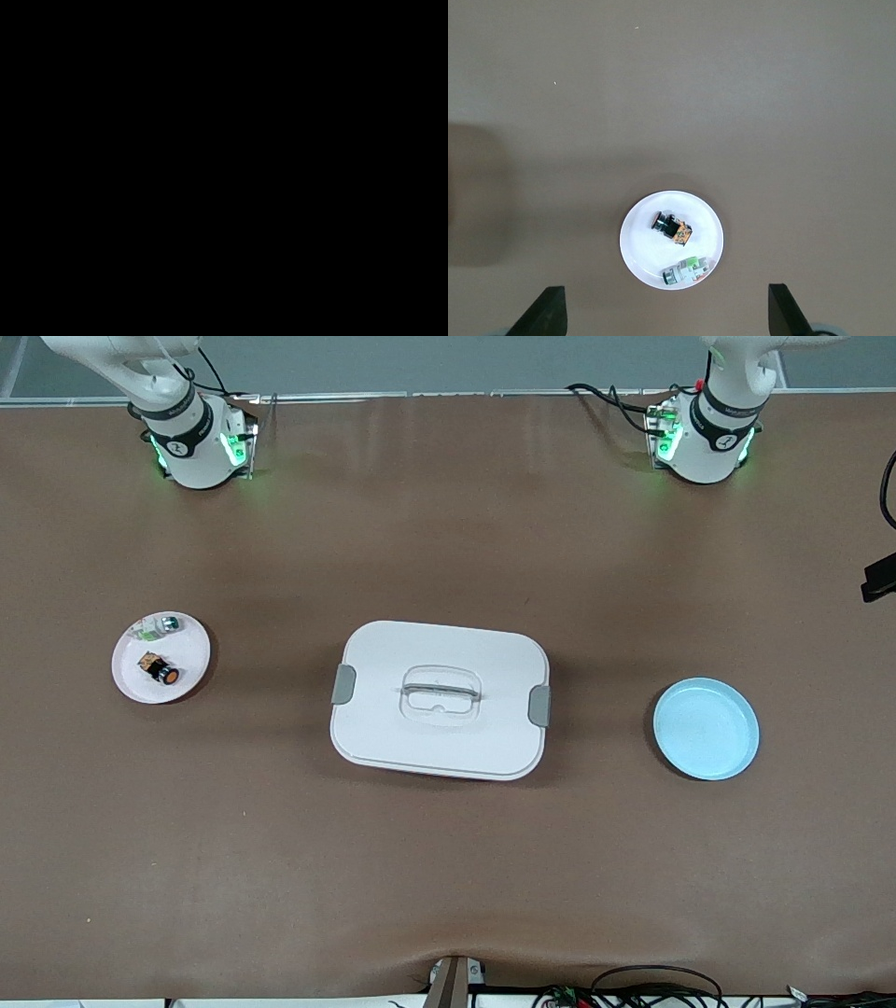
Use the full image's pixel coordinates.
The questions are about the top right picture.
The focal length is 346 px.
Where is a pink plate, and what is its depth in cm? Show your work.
Location: (642, 250)
Endpoints: (619, 240), (723, 240)
Size in pixels = 723 − 619 = 104 px
Actual size ≈ 18.7 cm
Depth = focal length × actual size ÷ size in pixels = 346 × 18.7 ÷ 104 = 62.2 cm
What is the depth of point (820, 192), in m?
0.632
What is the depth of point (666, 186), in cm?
61.9
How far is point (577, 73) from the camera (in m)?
0.586
